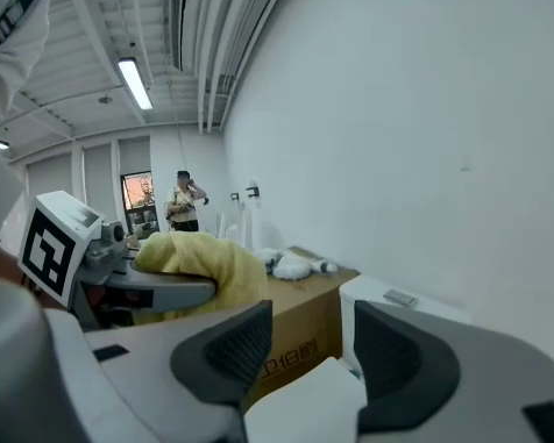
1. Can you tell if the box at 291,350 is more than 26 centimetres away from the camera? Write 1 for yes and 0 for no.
1
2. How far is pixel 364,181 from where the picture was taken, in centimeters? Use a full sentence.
From where the picture was taken, pixel 364,181 is about 59.7 centimetres away.
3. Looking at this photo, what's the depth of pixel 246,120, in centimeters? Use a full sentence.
The depth of pixel 246,120 is 186.1 centimetres.
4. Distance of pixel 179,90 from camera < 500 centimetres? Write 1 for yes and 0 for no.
1
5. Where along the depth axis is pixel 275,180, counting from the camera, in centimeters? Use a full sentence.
The z-distance from the camera to pixel 275,180 is 137.0 centimetres.
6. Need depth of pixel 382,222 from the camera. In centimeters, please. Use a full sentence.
The camera is separated from pixel 382,222 by 55.5 centimetres.
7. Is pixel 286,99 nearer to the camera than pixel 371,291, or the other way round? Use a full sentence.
Of pixel 371,291 and pixel 286,99, nearest the camera position is pixel 371,291.
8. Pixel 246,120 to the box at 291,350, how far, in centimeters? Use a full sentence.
The segment joining pixel 246,120 and the box at 291,350 has a length of 211.6 centimetres.
